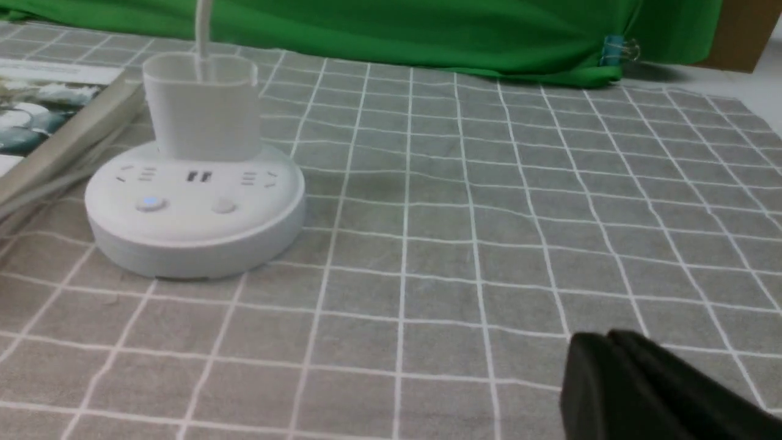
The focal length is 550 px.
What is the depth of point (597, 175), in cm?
48.4
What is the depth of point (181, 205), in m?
0.34
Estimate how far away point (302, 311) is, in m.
0.32
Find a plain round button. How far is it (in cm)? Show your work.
Location: (150, 203)
Edges: (136, 204), (166, 204)
Apparent span = 166 - 136 = 30 px
True span ≈ 1.7 cm
Distance = focal length · true span / apparent span = 550 · 1.7 / 30 = 31.2 cm
